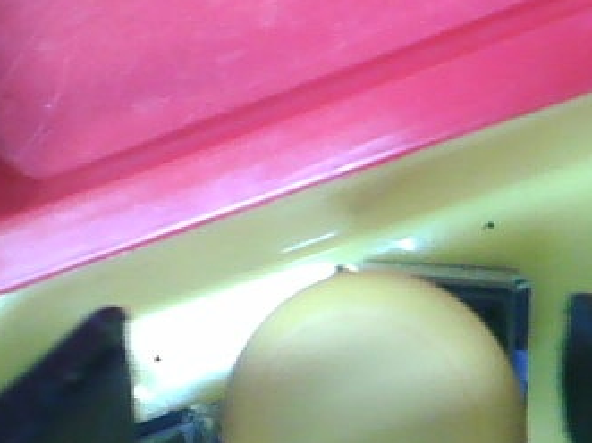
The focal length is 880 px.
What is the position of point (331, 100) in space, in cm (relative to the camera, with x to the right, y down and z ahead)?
(0.6, -2.2, 15.8)

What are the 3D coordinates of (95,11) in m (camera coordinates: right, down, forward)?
(-0.046, -0.048, 0.202)

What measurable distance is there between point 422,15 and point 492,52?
1.43 inches

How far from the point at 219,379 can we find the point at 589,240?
8.4 centimetres

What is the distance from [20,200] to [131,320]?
0.036 meters

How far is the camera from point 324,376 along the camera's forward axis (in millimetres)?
113

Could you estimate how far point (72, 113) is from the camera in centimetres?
20.3

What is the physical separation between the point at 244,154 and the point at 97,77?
0.057 meters

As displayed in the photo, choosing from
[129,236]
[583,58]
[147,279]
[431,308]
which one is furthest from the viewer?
[147,279]

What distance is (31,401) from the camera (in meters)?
0.092

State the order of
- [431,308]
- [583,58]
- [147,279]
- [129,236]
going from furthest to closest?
[147,279] → [129,236] → [583,58] → [431,308]

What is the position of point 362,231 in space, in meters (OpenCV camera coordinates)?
(0.014, 0.002, 0.185)

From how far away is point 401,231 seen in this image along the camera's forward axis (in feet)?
0.609

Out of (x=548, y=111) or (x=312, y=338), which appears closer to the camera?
(x=312, y=338)

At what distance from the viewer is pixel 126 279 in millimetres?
185

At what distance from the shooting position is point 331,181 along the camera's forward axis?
15.9 centimetres

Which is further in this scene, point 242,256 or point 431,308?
point 242,256

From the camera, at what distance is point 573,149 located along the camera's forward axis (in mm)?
170

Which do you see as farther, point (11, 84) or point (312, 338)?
point (11, 84)

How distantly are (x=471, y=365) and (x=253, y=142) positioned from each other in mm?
68

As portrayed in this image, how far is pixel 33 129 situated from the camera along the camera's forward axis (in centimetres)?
20.6

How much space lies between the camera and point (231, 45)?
0.193m

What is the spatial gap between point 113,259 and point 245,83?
0.155 ft
